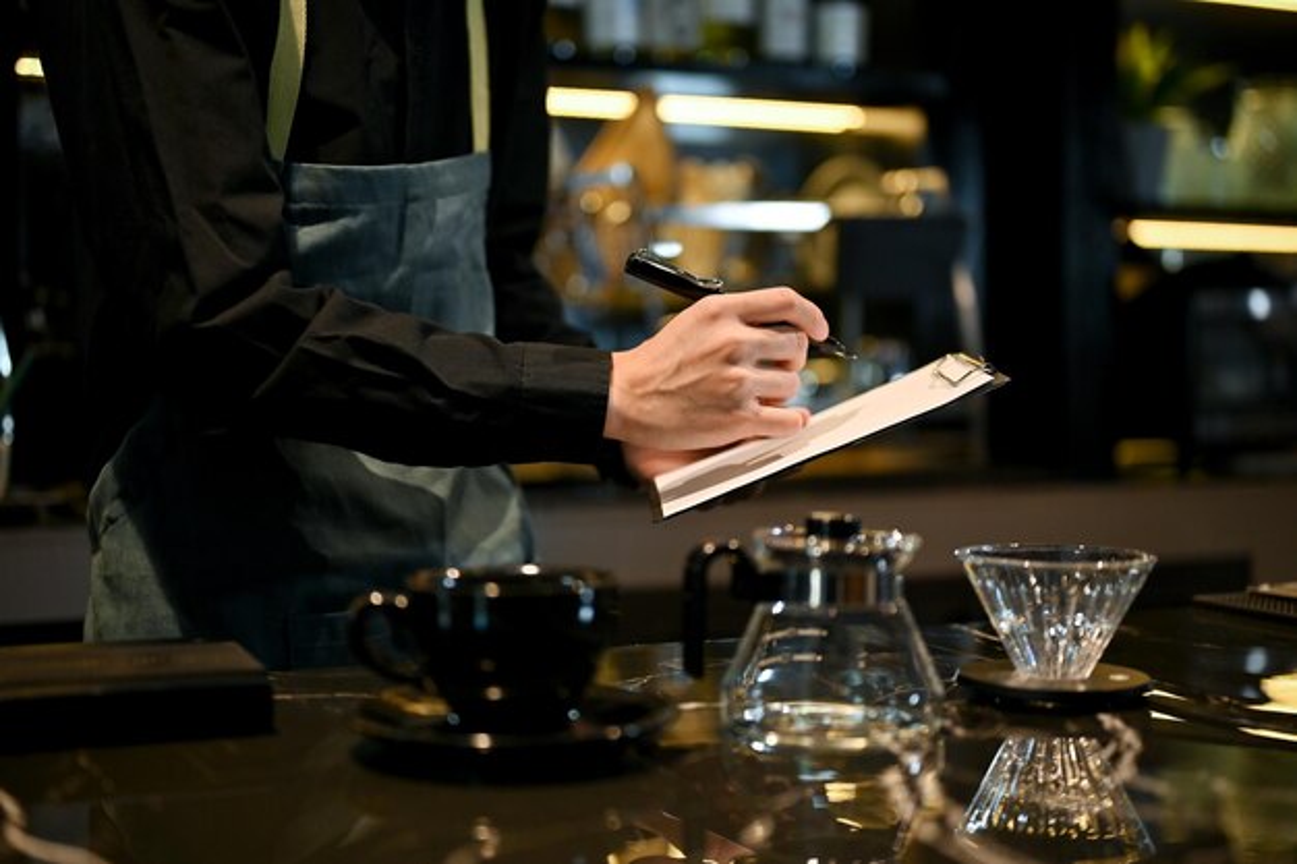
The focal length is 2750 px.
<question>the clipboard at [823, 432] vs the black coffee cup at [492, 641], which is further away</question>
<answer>Of the clipboard at [823, 432] and the black coffee cup at [492, 641], the one farther from the camera is the clipboard.</answer>
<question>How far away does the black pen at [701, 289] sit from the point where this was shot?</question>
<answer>The estimated depth of the black pen at [701, 289] from the camera is 167 cm.</answer>
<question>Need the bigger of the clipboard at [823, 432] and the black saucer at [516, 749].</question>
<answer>Physically, out of the black saucer at [516, 749] and the clipboard at [823, 432], the larger is the clipboard.</answer>
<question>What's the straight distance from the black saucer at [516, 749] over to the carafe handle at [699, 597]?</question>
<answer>distance from the black saucer at [516, 749] to the carafe handle at [699, 597] is roughly 17 cm</answer>
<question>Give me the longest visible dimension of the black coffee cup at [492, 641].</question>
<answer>The true length of the black coffee cup at [492, 641], not its pixel size, is 12 cm.</answer>
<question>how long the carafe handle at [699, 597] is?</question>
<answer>The estimate for the length of the carafe handle at [699, 597] is 7 cm.</answer>
